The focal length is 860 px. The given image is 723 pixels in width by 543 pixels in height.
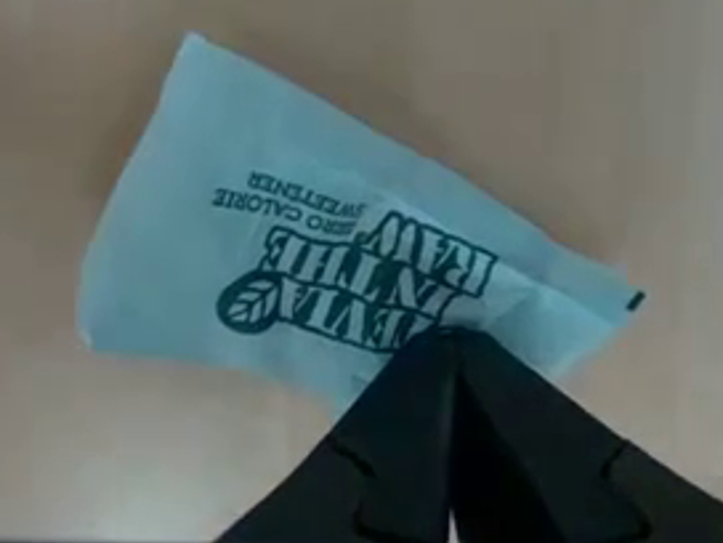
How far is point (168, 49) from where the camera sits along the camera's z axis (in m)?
0.08

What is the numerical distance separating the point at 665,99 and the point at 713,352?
0.04 meters

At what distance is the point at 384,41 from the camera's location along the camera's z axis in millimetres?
84

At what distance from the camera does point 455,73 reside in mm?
87

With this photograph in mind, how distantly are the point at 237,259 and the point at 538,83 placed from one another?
38mm

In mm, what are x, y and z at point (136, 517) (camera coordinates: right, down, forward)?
(-28, 31, 109)

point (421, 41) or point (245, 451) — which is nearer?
point (421, 41)

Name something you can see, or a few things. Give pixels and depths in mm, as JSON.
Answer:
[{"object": "small light-green paper sweetener packet", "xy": [330, 251], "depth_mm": 99}]

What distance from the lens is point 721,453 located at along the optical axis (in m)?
0.12

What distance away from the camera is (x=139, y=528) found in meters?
0.11

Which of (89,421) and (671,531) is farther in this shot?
(89,421)

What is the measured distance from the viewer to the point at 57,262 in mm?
90

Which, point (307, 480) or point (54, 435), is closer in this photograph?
point (307, 480)

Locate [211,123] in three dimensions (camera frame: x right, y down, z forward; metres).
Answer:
(-0.015, -0.015, 0.086)

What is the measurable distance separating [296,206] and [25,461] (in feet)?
0.15

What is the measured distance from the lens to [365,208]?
9.7 cm

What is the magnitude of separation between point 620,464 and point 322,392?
1.73 inches

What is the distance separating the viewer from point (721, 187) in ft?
0.33
